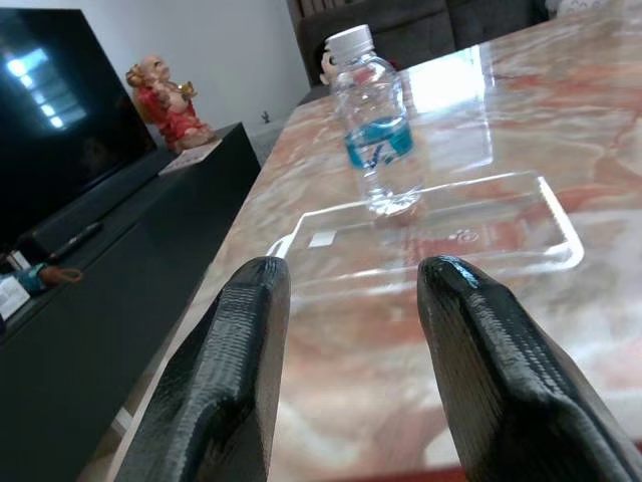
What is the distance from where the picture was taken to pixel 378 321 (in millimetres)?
227

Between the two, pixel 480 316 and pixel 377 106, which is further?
pixel 377 106

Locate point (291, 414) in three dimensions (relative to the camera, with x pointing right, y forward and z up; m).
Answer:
(-0.015, 0.191, -0.083)

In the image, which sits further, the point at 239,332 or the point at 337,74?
the point at 337,74

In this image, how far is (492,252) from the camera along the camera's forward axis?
244 millimetres

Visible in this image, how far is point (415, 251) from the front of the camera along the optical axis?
27.1cm

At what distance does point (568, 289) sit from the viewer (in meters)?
0.202

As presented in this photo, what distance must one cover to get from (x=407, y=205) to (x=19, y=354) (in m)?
0.836

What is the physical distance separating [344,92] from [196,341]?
0.248 m

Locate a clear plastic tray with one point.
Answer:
(441, 236)

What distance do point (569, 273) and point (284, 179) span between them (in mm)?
359

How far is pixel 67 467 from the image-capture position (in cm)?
81.2

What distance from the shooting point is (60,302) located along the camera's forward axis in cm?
87.6

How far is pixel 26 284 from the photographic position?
87.0 cm

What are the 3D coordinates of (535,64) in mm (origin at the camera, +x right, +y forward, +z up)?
(299, 574, 244)

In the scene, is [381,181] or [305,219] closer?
[381,181]

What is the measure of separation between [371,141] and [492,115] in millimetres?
234

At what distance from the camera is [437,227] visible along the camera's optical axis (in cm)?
28.6
